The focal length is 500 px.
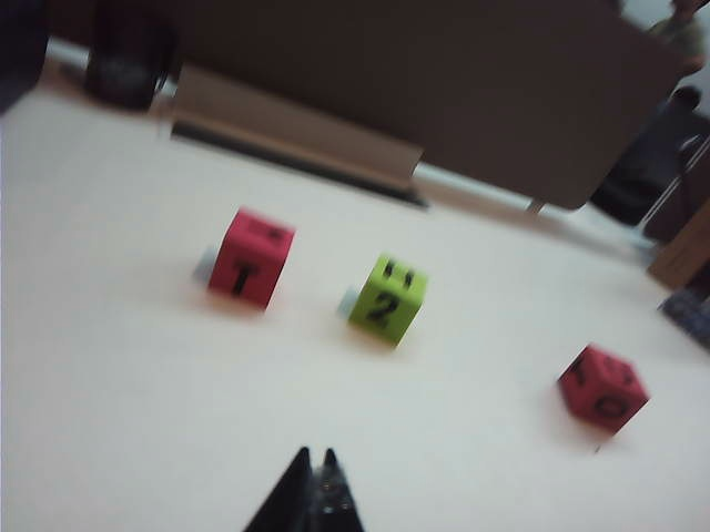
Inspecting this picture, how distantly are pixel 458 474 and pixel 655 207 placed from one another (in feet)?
3.69

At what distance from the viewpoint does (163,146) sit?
0.57 m

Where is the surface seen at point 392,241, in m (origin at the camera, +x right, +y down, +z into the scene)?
(0.034, -0.032, 0.618)

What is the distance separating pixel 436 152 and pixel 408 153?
0.232 ft

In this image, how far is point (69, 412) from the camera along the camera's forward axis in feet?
0.90

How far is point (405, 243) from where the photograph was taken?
2.057 ft

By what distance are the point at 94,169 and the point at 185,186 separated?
0.08 m

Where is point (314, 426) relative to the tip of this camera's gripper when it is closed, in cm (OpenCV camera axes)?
(-2.4, 6.8, 24.1)

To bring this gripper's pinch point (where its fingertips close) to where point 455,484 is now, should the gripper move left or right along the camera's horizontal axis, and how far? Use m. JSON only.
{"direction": "right", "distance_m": 0.071}

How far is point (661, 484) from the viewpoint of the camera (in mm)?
442

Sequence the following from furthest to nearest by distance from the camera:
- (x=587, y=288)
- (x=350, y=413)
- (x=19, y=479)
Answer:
(x=587, y=288)
(x=350, y=413)
(x=19, y=479)

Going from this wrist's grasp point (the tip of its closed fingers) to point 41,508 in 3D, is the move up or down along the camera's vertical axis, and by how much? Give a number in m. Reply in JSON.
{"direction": "down", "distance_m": 0.074}

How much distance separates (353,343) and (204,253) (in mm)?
151

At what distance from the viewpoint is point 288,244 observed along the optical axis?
0.40m

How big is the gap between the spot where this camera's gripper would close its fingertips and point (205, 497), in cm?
20.7

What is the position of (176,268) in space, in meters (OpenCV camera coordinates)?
(-0.151, 0.001, 0.406)

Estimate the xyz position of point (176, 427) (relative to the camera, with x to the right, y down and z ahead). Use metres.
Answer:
(-0.109, 0.093, 0.294)

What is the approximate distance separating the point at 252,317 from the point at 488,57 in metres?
0.57

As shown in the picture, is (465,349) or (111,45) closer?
(465,349)

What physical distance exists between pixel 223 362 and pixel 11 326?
0.13 m

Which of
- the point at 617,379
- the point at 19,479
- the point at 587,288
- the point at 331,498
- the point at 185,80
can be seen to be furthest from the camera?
the point at 587,288

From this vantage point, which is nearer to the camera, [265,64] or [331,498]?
[331,498]

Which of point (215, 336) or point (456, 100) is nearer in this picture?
point (215, 336)

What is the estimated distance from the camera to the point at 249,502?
10.87 inches

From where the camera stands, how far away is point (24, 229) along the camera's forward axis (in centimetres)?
37.1

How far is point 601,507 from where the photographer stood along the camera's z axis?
1.270 feet

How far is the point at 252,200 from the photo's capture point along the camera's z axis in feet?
1.82
